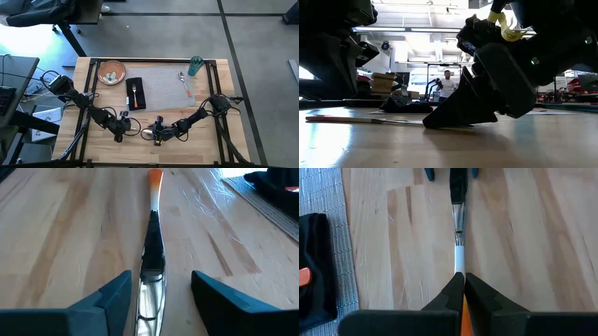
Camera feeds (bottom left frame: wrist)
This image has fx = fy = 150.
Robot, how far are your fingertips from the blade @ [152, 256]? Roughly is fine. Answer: 2 cm
